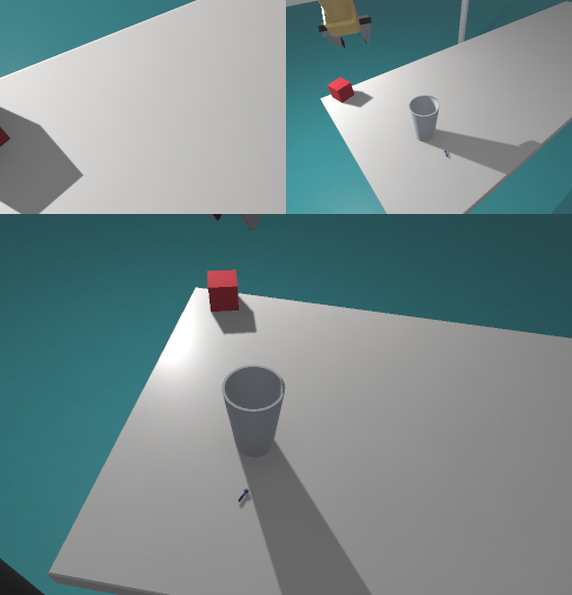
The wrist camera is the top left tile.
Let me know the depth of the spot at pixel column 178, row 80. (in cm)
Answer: 32.8
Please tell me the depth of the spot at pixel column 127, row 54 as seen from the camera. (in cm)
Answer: 32.6
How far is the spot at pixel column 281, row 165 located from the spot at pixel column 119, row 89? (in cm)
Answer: 14.7
